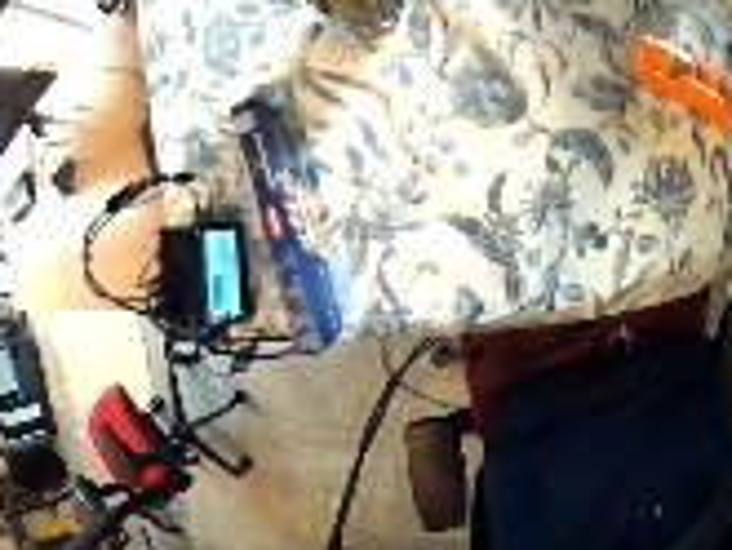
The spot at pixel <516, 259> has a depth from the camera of 37.2 centimeters.
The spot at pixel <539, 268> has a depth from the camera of 36.7 centimeters.
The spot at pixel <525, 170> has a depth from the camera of 35.0 centimeters.
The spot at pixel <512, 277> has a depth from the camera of 37.7 centimeters.
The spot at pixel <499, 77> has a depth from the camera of 33.5 centimeters.
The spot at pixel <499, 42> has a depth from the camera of 32.5 centimeters.
